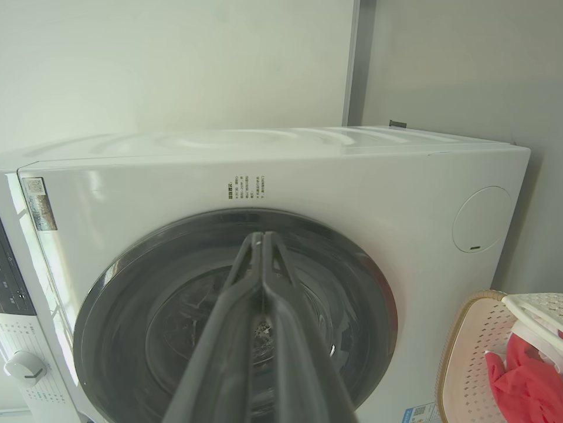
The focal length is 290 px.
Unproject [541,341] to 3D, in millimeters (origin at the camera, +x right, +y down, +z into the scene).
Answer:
(345, 171, 364)

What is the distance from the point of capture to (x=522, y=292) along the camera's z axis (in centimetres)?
49.0

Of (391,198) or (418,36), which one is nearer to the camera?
(391,198)

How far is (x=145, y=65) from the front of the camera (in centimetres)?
86.3

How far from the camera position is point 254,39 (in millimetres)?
892

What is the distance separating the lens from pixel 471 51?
23.68 inches

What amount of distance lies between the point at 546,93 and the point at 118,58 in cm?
99.5

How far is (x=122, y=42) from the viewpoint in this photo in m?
0.833

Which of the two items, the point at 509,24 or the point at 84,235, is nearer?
the point at 84,235

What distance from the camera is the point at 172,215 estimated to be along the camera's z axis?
392 millimetres

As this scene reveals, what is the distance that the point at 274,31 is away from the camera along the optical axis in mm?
895

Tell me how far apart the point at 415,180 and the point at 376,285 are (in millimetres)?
169

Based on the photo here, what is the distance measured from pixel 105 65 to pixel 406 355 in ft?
3.491

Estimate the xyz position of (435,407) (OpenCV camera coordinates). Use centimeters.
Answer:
(33.7, 42.7, 59.4)

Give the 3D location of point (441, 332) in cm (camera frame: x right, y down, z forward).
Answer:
(30.2, 22.7, 52.7)

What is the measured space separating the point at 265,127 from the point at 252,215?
0.660 m

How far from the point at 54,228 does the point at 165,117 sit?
630 mm

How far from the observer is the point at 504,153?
1.477 feet

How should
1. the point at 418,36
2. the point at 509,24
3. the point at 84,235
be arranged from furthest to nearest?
the point at 418,36 > the point at 509,24 > the point at 84,235

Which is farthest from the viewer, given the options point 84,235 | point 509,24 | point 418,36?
point 418,36

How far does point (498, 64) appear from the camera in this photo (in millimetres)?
540

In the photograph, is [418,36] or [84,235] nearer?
[84,235]

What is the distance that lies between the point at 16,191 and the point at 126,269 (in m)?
0.176
